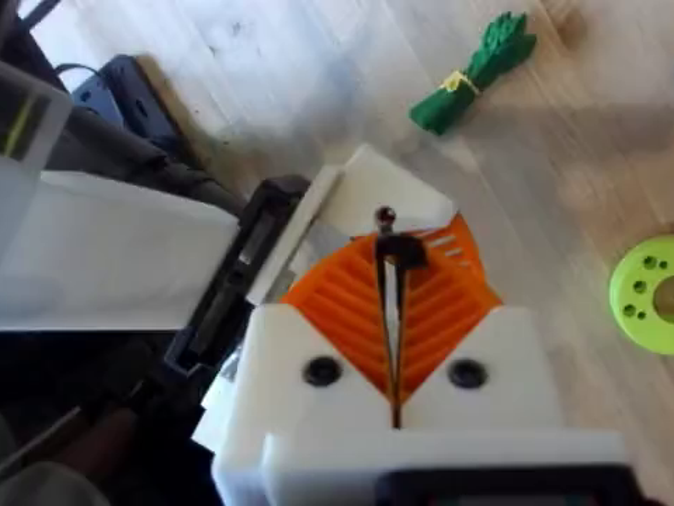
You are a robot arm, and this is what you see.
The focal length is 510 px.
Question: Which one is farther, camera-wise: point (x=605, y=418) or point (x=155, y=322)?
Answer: Point (x=605, y=418) is deeper.

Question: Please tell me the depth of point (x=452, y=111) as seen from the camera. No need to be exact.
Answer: It's about 36 cm away.

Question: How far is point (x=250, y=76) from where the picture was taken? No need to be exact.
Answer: Depth: 42 cm.

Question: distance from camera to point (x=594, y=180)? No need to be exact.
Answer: Point (x=594, y=180) sits about 37 cm away.

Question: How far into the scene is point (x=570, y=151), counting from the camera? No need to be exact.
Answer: The camera is 37 cm from point (x=570, y=151).

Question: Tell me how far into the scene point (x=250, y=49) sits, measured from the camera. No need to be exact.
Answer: Somewhere near 41 cm.

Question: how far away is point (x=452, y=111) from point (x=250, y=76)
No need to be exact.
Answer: 17 cm or so.

